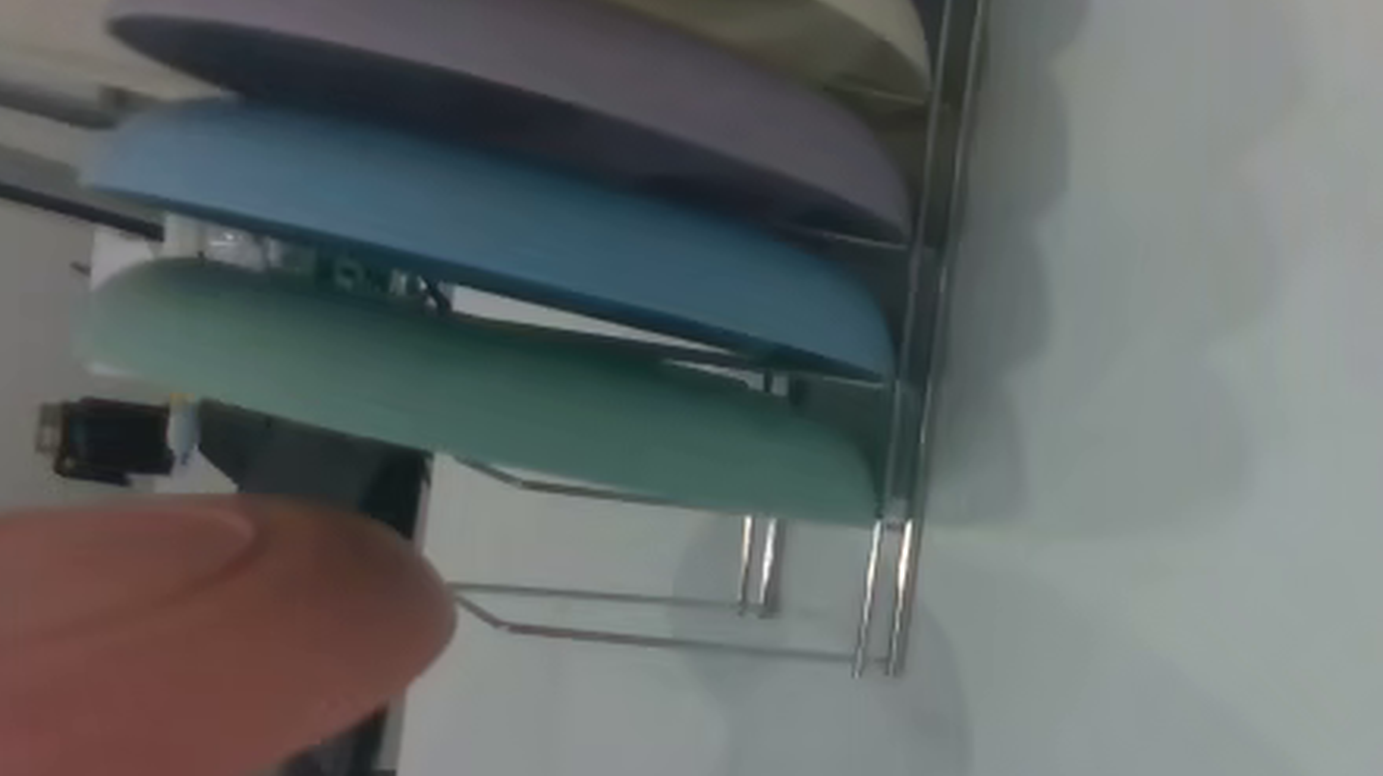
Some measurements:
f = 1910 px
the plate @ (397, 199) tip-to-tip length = 16 cm.
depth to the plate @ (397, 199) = 37 cm.
